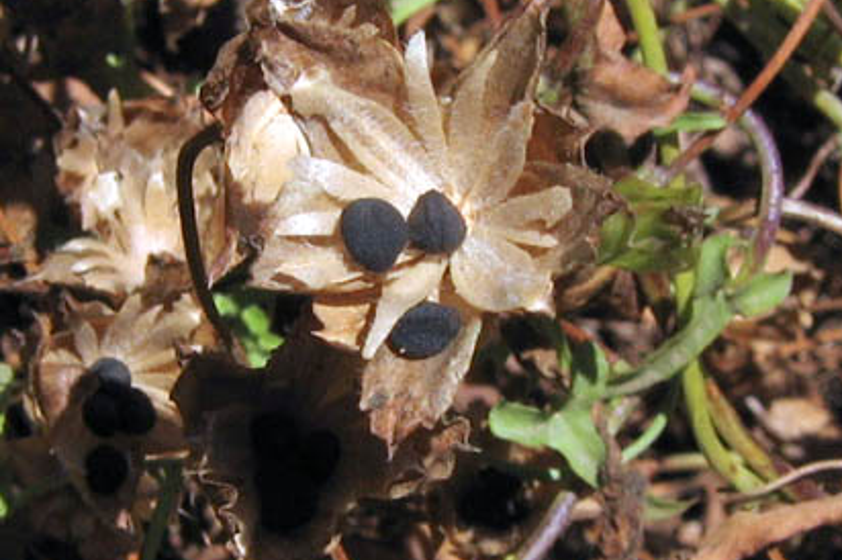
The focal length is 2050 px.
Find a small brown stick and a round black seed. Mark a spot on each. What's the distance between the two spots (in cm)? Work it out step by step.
Small brown stick: at (195, 231), depth ≈ 14.3 cm
Round black seed: at (372, 234), depth ≈ 13.2 cm
Offset across the image ≈ 1.3 cm
Depth offset = 14.3 - 13.2 = 1.1 cm
Total distance = sqrt(offset across the image^2 + depth offset^2) = sqrt(1.3^2 + 1.1^2) = 1.7 cm
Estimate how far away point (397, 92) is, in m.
0.14
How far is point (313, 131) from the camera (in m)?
0.14
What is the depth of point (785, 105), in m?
0.20
